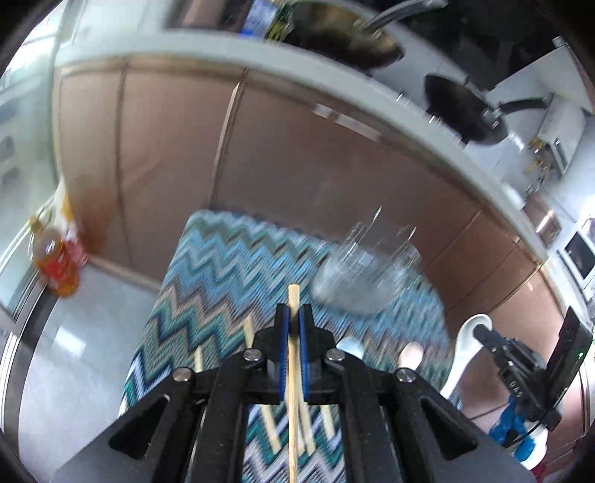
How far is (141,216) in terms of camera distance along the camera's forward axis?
0.493 meters

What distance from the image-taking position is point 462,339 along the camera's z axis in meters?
0.203

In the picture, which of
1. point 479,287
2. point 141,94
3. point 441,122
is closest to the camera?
point 141,94

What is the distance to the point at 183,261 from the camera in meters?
0.335

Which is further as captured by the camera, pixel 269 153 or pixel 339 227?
pixel 339 227

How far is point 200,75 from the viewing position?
0.277 metres

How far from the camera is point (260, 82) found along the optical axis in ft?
0.955

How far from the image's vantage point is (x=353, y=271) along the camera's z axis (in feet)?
1.074

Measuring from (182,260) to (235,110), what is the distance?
0.874ft

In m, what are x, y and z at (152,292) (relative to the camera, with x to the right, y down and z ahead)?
(-0.532, 0.160, 0.728)

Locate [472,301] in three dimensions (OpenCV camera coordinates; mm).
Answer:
(708, 205, 687)

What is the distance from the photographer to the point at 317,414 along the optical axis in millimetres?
255

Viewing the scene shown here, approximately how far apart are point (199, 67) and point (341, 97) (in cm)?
24.6

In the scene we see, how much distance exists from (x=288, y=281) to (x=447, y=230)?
404 millimetres

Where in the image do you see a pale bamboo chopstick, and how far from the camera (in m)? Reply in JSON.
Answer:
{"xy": [293, 375], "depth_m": 0.116}

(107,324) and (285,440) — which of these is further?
(107,324)

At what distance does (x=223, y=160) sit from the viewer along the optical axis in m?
0.395

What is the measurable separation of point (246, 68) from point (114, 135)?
329mm
